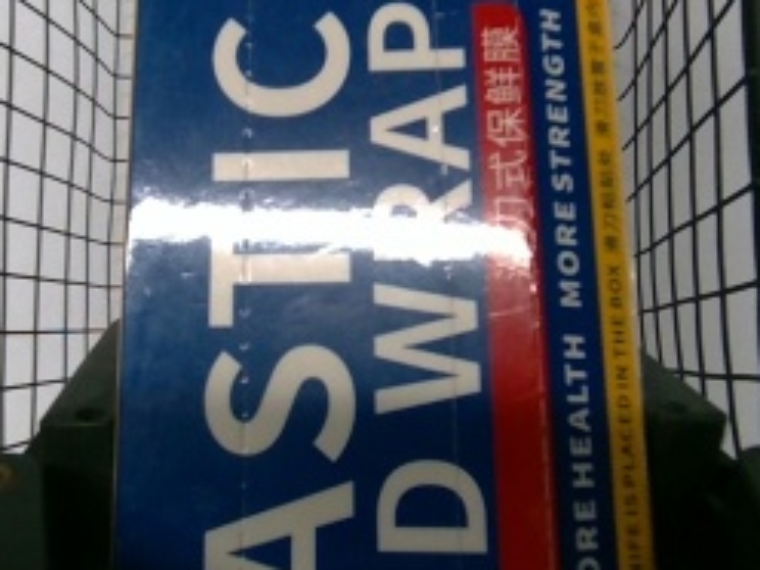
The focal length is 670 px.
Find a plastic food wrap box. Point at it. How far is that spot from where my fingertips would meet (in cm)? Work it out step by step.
Where the fingertips would meet: at (348, 345), depth: about 11.2 cm
Plastic food wrap box: at (353, 341), depth: about 6.4 cm
Ahead = object depth - fingertip depth = 6.4 - 11.2 = -4.8 cm
Right of the fingertips: about -0.3 cm
Down from the fingertips: about -0.3 cm
Distance = sqrt(ahead^2 + right^2 + down^2) = sqrt((-4.8)^2 + (-0.3)^2 + (-0.3)^2) = 4.8 cm
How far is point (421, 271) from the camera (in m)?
0.064
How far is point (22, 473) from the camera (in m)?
0.068
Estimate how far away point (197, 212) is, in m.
0.066
